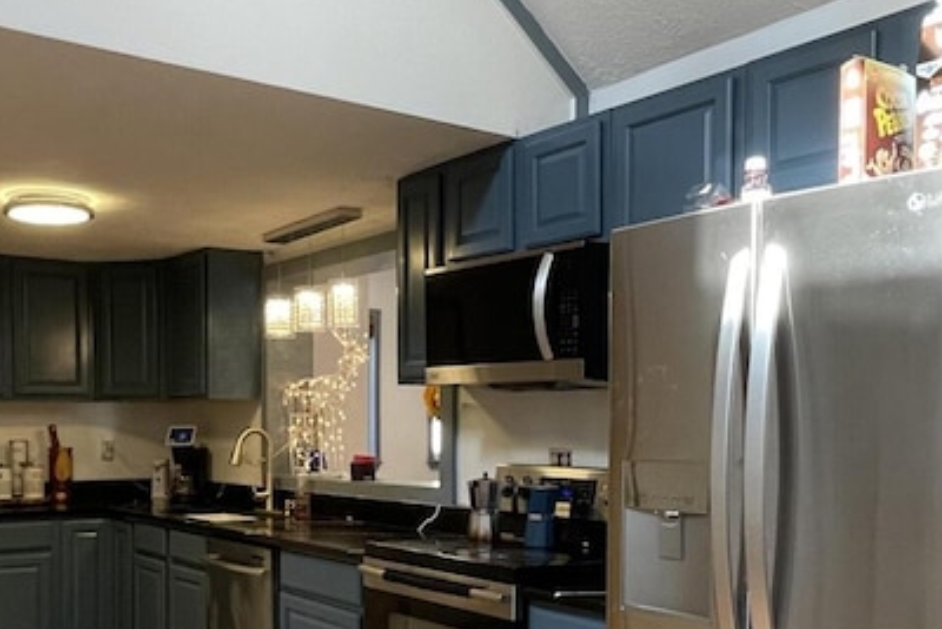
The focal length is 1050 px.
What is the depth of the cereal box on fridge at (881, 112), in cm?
191.6
